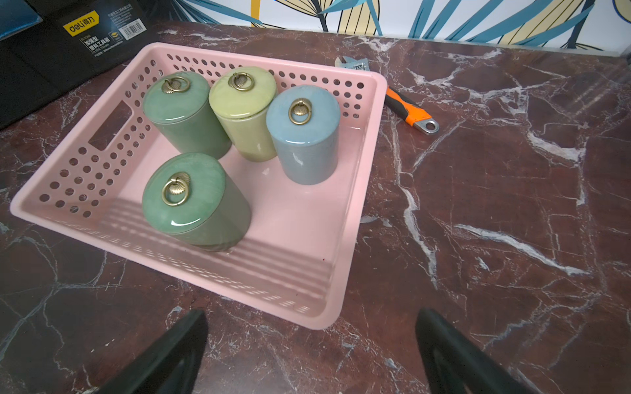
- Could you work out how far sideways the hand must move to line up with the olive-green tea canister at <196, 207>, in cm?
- left: 10.3 cm
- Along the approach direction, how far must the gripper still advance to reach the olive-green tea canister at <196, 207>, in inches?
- 4.2 in
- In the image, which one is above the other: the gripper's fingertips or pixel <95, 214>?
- pixel <95, 214>
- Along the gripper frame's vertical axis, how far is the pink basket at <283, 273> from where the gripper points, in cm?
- down: 10.1 cm
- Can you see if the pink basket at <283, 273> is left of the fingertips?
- yes
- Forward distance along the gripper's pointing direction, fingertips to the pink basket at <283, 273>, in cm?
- 12.7 cm
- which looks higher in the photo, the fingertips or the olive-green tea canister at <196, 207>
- the olive-green tea canister at <196, 207>
